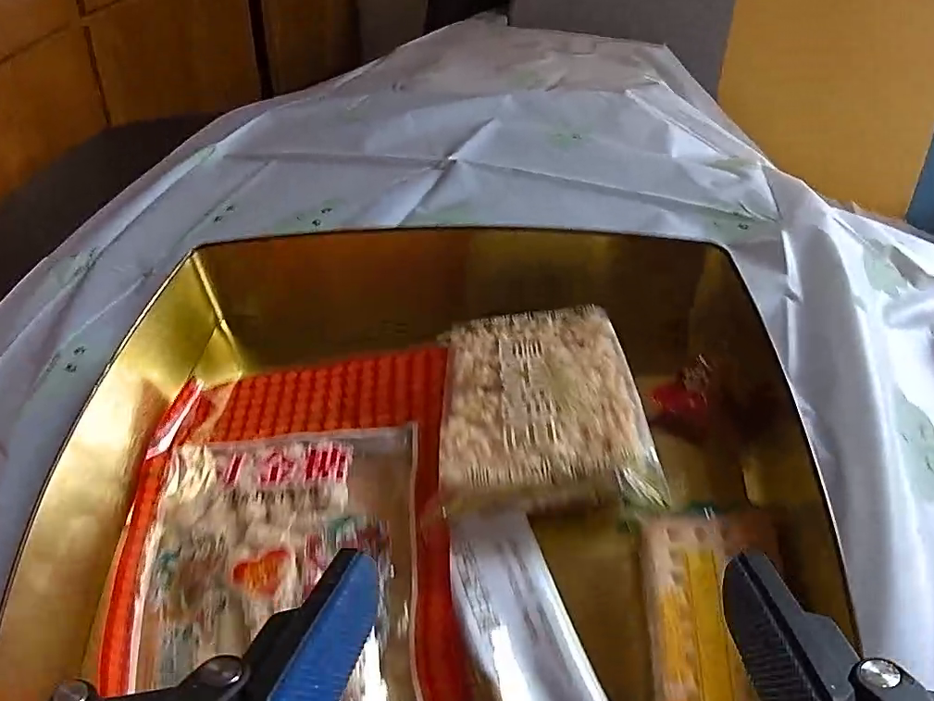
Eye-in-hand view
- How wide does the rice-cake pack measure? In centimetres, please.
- About 7.5 cm
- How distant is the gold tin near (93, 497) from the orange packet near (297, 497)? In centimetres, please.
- About 9.6 cm
